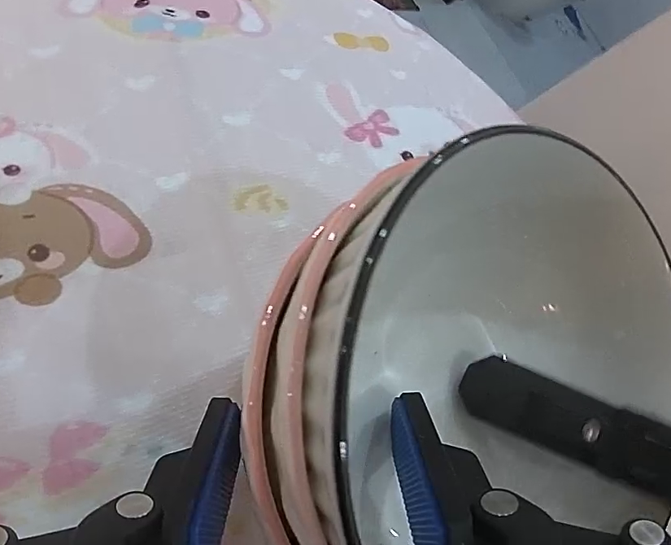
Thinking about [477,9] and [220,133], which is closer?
[220,133]

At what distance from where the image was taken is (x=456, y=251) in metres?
0.12

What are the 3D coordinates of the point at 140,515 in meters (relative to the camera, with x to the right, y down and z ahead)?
(-0.031, 0.039, 0.069)

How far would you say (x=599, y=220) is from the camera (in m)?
0.12

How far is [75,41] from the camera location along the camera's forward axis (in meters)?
0.15

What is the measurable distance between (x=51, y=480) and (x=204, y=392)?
0.05m

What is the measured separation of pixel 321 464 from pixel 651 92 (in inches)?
17.27

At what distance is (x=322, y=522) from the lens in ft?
0.23

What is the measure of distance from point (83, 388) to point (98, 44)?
0.12 m

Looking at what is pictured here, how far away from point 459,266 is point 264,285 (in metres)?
0.07

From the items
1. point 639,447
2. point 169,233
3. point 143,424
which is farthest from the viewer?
point 169,233

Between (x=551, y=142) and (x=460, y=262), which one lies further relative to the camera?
(x=460, y=262)

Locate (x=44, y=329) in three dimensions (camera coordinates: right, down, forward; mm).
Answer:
(-80, 15, 121)

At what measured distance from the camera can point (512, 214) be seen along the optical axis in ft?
0.39

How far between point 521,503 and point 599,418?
0.176 feet

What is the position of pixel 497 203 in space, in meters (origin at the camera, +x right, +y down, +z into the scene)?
(0.040, -0.017, 0.117)

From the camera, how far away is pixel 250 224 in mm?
166

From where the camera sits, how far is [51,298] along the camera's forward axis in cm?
12.5

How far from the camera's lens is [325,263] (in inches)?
3.27

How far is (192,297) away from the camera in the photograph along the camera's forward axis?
0.15m

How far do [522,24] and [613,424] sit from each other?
8.300 feet

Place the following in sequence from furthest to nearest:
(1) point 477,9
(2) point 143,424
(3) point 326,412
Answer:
(1) point 477,9 → (2) point 143,424 → (3) point 326,412

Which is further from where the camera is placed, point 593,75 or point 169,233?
point 593,75
